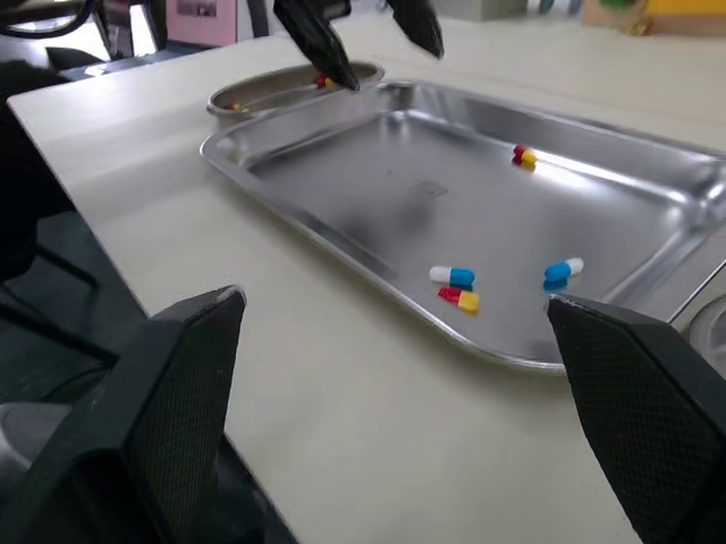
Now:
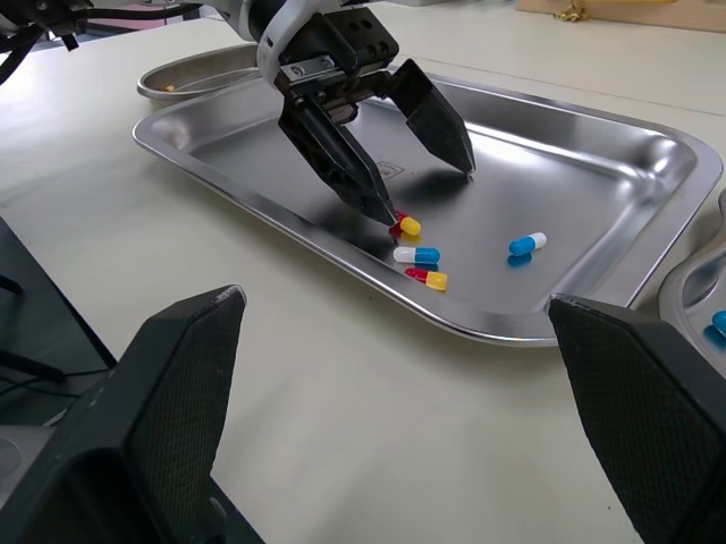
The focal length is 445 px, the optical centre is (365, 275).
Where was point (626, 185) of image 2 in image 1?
[675, 212]
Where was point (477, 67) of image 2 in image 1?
[532, 85]
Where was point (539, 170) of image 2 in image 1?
[585, 194]
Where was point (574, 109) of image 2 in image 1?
[626, 132]
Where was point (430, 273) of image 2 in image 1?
[463, 293]
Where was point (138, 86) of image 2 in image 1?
[208, 105]
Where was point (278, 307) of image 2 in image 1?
[317, 318]
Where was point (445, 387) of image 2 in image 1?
[467, 405]
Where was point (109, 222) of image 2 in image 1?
[174, 231]
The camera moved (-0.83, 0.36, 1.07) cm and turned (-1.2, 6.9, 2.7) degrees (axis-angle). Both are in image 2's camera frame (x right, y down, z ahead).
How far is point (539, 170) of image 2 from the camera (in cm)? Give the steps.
Same point in image 1: (585, 194)
Lens distortion: small
Corrected for the turn = (585, 194) rotated by (1.2, -6.9, -2.7) degrees = (519, 180)
Disparity in x = 519 - 539 = -20 px
Pixels from centre = 519 - 365 = 154 px
Depth = (focal length × move right - pixels from centre × move ahead) / disparity = (445 × (-0.83) - 154 × 1.07) / (-20) = (-369.35 - 164.78) / (-20) = -534.13 / (-20) = 26.7 cm
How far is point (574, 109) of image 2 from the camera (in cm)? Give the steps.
Same point in image 1: (626, 132)
Lens distortion: small
Corrected for the turn = (626, 132) rotated by (1.2, -6.9, -2.7) degrees = (553, 120)
Disparity in x = 553 - 574 = -21 px
Pixels from centre = 553 - 365 = 188 px
Depth = (focal length × move right - pixels from centre × move ahead) / disparity = (445 × (-0.83) - 188 × 1.07) / (-21) = (-369.35 - 201.16) / (-21) = -570.51 / (-21) = 27.2 cm
